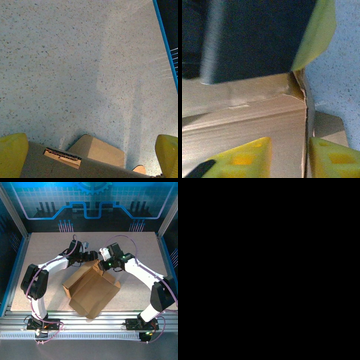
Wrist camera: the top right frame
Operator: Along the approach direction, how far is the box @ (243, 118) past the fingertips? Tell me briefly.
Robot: About 13.8 centimetres along the axis.
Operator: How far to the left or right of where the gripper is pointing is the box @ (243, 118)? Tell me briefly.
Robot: 8.1 centimetres left.
